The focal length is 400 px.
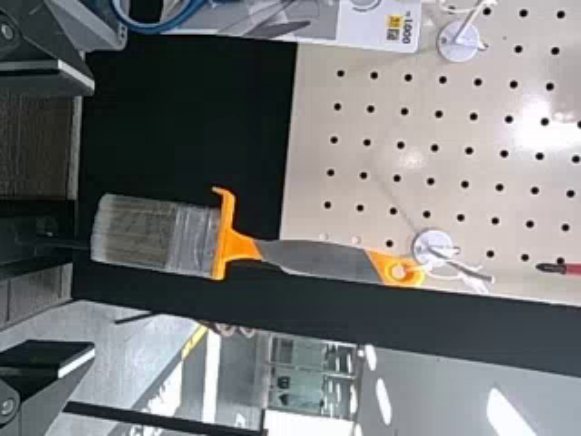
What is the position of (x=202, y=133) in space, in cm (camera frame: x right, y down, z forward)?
(-9.9, -9.5, 43.9)

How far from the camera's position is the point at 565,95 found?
1.182 ft

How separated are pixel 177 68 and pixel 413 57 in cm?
25.1

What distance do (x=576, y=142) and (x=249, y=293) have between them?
358mm

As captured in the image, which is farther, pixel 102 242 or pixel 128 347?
pixel 128 347

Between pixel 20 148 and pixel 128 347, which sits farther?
pixel 128 347

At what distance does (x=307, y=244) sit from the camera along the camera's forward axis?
11.54 inches

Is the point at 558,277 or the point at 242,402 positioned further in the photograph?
the point at 242,402

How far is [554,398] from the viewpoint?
90.94 inches

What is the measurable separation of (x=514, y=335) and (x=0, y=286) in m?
0.55

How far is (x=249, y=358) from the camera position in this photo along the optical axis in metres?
2.75

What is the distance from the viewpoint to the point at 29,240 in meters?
0.41

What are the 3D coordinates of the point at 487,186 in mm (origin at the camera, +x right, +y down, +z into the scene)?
(182, -30, 372)

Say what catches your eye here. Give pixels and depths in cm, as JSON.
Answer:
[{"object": "paintbrush", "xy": [157, 235], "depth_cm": 29.1}]

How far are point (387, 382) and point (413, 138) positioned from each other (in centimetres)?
234.7

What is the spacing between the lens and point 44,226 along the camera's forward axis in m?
0.44

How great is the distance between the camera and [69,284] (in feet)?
1.64

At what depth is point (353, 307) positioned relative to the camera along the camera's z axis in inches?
17.77
